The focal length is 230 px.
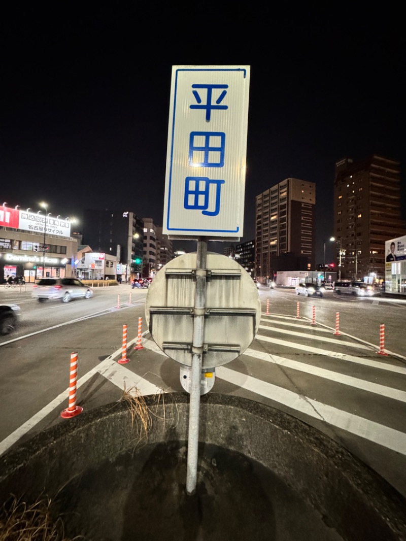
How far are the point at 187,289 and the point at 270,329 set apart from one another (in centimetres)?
958

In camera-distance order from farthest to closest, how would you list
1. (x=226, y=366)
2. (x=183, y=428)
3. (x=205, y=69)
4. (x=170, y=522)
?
1. (x=226, y=366)
2. (x=183, y=428)
3. (x=205, y=69)
4. (x=170, y=522)

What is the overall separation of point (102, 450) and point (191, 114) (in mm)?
3609

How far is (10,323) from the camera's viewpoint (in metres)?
9.41

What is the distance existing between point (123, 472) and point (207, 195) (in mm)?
2930

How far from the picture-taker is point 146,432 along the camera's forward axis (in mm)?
2693

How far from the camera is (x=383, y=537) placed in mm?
1610

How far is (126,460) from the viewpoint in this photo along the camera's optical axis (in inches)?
99.4

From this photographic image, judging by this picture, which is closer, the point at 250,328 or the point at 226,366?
the point at 250,328

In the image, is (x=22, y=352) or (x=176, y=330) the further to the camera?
(x=22, y=352)

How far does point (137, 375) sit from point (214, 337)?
4.33m

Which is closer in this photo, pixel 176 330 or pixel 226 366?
pixel 176 330

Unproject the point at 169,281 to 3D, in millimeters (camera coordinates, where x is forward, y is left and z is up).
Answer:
(2223, 317, -104)

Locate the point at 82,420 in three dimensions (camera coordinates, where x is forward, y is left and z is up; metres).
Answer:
(2.44, 1.25, -1.57)

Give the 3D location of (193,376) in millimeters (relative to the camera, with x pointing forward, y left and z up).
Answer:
(2168, 92, -984)

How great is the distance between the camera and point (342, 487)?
1.97 m

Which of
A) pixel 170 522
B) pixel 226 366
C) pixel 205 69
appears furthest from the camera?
pixel 226 366

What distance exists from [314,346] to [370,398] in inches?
142

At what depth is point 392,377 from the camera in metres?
5.75

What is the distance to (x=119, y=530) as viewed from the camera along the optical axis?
192cm

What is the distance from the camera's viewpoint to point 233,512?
2.10m

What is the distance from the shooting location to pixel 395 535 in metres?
1.56

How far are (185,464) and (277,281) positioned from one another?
8032 centimetres
